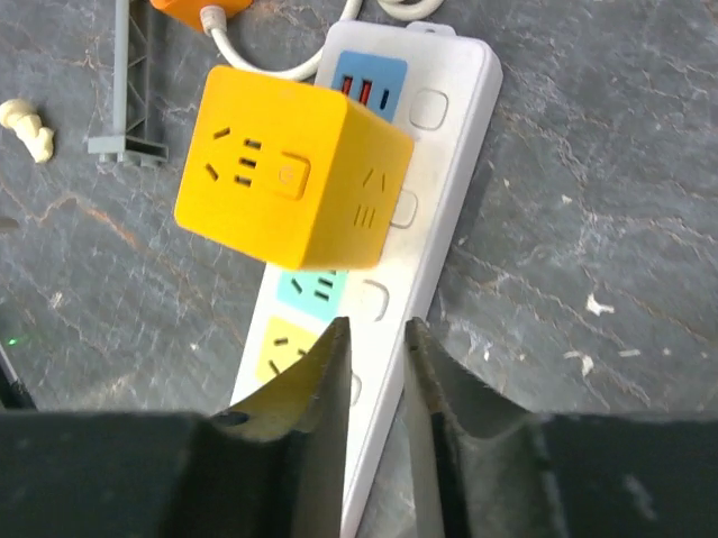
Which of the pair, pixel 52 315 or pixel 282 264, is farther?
pixel 52 315

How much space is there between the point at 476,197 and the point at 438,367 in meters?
0.13

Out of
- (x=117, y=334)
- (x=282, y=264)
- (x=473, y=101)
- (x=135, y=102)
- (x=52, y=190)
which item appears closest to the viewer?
(x=282, y=264)

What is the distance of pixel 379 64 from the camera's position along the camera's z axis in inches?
8.13

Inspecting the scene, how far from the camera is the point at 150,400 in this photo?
1.056 ft

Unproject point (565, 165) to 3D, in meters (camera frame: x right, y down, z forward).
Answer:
(0.088, -0.044, 0.201)

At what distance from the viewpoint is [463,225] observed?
0.22 m

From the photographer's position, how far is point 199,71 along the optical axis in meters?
0.29

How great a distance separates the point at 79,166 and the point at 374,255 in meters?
0.26

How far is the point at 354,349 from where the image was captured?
21.5 centimetres

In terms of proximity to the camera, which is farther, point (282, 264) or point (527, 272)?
point (527, 272)

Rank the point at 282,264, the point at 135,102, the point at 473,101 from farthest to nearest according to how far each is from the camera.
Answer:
the point at 135,102
the point at 473,101
the point at 282,264

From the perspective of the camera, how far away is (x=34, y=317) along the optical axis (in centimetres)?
37.8

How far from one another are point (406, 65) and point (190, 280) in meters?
0.18

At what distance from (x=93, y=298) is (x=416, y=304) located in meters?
0.25

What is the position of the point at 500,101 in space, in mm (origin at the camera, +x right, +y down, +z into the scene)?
(63, -74, 212)

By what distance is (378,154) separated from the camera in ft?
0.57

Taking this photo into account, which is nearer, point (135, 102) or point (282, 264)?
point (282, 264)

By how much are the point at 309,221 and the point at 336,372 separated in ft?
0.18

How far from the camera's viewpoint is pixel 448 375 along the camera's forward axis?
100mm

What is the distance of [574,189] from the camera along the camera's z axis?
199mm

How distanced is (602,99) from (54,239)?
0.37 metres

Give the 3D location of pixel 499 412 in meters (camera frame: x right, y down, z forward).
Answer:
(0.023, 0.024, 0.078)
